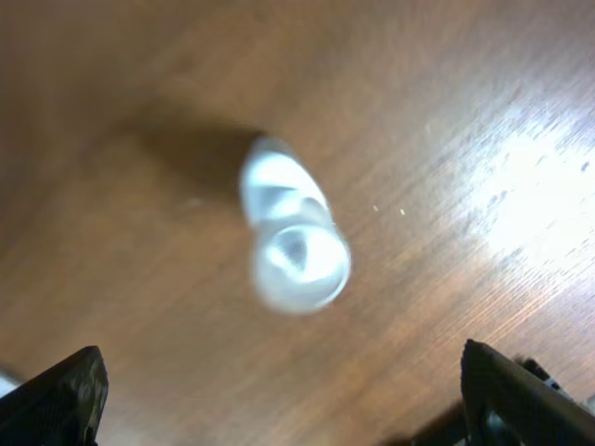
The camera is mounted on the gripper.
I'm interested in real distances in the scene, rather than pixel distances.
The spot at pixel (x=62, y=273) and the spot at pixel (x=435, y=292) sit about 10.3 in from each other.
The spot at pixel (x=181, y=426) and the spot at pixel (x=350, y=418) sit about 5.3 in from each other.
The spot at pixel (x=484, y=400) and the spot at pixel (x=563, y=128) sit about 9.3 in from each other.
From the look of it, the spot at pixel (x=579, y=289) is 11.7 in from the camera.
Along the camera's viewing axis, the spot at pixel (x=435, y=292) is 11.4 in out.
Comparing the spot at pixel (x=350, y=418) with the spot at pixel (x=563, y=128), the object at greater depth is the spot at pixel (x=350, y=418).
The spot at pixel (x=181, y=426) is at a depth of 12.3 in.
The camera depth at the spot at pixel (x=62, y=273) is 10.6 in.
